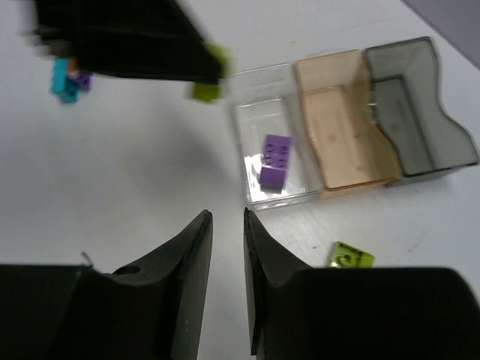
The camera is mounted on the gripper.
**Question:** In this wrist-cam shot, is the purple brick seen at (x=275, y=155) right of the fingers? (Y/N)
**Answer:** Y

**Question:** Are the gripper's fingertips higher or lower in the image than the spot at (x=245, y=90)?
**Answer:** lower

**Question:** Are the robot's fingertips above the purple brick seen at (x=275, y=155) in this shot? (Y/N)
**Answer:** N

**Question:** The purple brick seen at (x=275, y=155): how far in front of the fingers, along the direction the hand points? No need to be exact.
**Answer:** approx. 0.16 m

